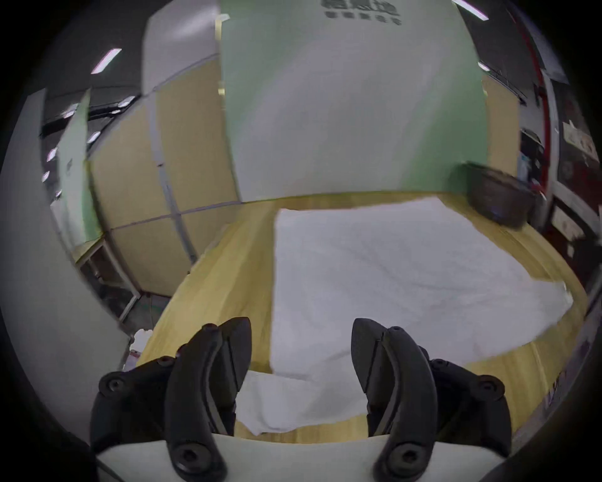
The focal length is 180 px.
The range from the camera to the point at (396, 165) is 564 mm.
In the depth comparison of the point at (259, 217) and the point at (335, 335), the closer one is the point at (335, 335).
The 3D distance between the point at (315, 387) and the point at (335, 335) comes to 73 mm.
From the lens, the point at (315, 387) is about 156 mm away.
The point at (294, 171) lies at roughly 619 mm from the camera.
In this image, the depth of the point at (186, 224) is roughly 779 mm.
